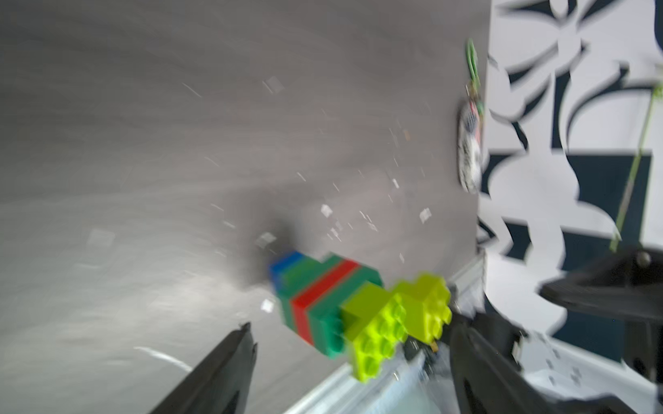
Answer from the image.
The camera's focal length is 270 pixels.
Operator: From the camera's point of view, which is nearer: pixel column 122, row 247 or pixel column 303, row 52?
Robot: pixel column 122, row 247
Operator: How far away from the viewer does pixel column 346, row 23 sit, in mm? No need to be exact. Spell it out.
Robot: two hundred eighty-eight millimetres
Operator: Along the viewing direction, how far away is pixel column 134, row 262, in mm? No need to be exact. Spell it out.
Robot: one hundred eighty-seven millimetres
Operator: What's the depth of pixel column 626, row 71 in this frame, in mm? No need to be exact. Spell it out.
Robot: four hundred eighty-two millimetres
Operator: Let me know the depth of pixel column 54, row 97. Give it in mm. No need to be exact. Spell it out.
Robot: one hundred fifty-two millimetres
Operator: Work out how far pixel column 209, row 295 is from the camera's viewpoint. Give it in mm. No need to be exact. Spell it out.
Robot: two hundred twenty-three millimetres
